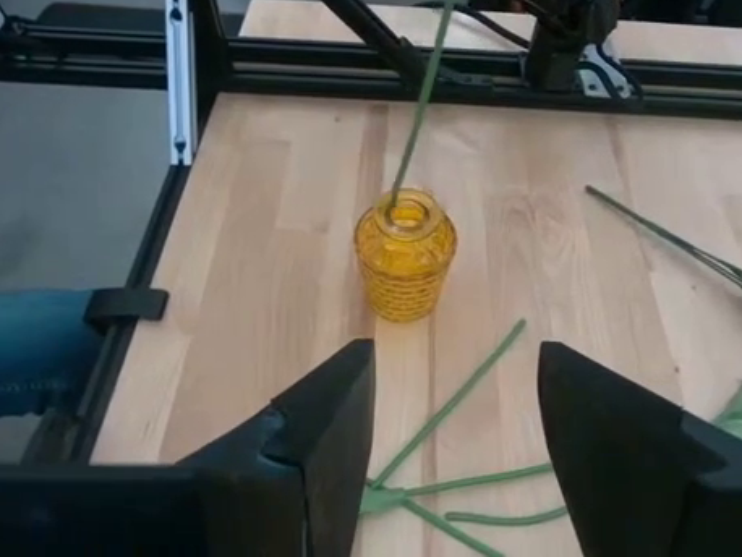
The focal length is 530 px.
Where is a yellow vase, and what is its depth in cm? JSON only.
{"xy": [405, 240], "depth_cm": 34.7}
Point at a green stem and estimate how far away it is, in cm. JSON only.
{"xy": [446, 410], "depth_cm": 37.5}
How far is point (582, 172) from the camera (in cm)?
52.0
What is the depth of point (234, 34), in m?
0.629
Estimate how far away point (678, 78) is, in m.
0.588
